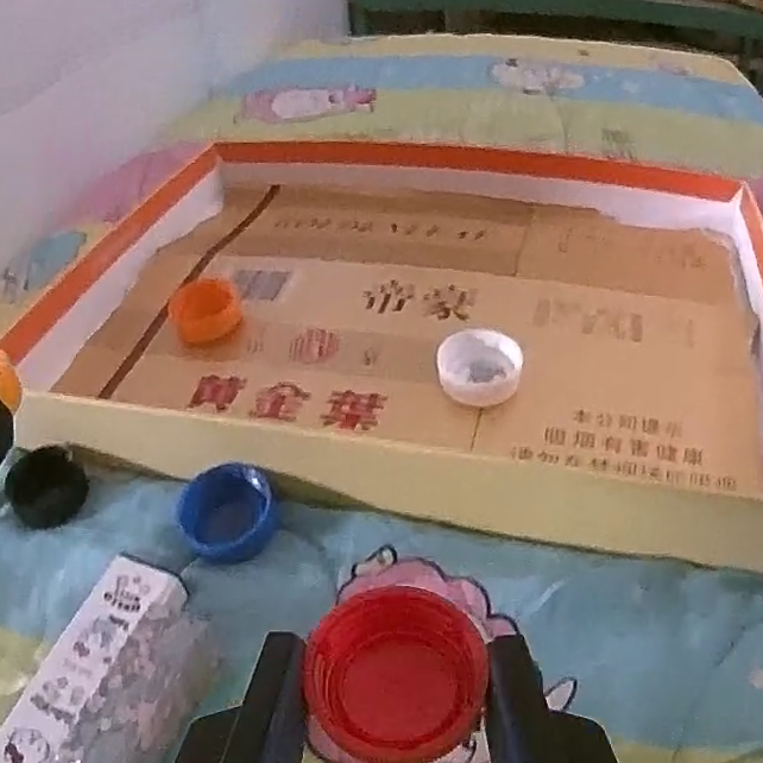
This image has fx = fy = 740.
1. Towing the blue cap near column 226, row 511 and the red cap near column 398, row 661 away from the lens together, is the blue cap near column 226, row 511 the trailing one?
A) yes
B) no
B)
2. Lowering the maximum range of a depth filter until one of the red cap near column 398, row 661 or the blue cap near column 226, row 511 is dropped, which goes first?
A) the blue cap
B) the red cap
A)
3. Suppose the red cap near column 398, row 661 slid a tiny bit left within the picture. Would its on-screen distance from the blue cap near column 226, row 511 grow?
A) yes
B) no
B)
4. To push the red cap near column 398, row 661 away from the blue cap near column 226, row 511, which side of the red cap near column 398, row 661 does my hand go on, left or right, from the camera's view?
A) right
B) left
B)
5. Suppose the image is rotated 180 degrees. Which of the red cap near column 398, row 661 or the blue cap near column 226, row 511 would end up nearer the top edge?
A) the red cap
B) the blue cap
A)
